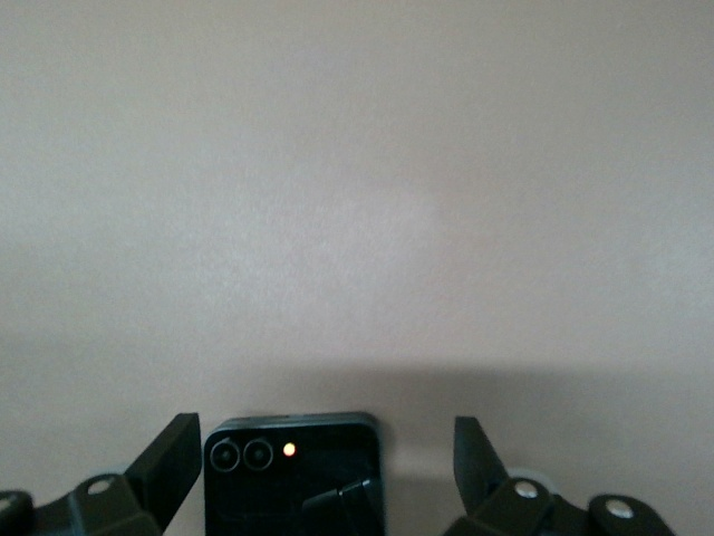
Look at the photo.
From where the camera stands, is point column 42, row 264 or the small black phone near column 292, row 476 closer?
=> the small black phone near column 292, row 476
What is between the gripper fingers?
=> A black phone-like device
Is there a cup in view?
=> No, there's no cup.
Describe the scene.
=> A plain, pale beige-grey surface fills most of the view, with a soft shadow near the bottom. At the bottom edge, a glossy black phone-like device with two round lenses and a small glowing light sits between two black gripper fingers.
